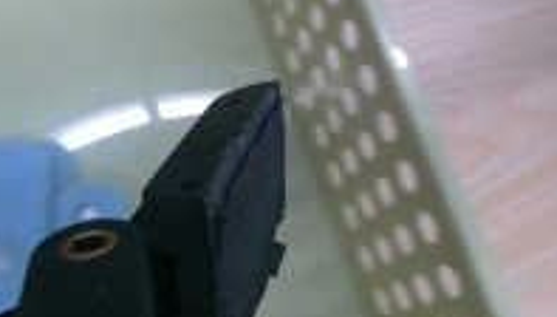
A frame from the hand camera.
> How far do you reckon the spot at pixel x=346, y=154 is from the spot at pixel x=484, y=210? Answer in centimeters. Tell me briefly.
Roughly 7.9 cm.
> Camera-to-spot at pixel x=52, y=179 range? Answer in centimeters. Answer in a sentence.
I'd estimate 20.8 cm.
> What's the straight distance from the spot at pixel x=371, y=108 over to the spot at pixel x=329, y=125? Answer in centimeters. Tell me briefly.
~3.2 cm
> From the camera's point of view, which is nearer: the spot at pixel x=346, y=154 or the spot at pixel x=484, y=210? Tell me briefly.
Looks like the spot at pixel x=346, y=154.
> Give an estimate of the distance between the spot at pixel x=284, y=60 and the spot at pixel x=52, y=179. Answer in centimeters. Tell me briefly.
Estimated: 8.6 cm.
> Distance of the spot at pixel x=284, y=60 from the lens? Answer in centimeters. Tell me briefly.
Close to 23.3 cm.
